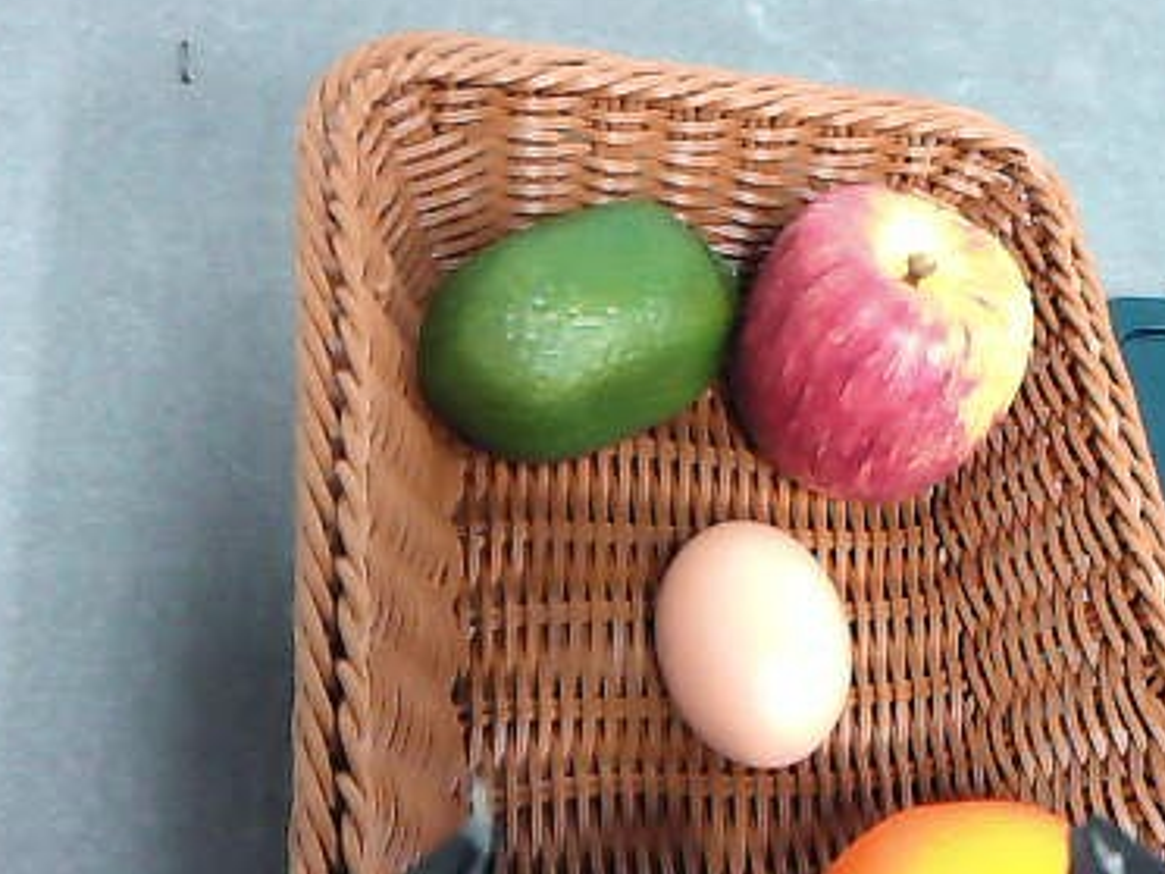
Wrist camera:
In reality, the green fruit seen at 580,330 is 5.1 centimeters wide.
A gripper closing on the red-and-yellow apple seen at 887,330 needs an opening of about 6.8 centimeters.
